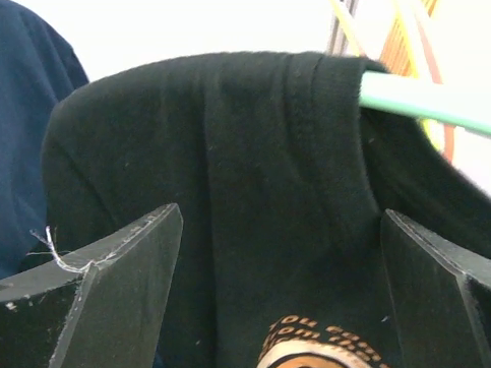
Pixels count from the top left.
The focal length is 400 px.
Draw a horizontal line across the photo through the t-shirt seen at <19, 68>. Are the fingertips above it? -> No.
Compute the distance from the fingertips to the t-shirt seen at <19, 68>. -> About 281 millimeters.
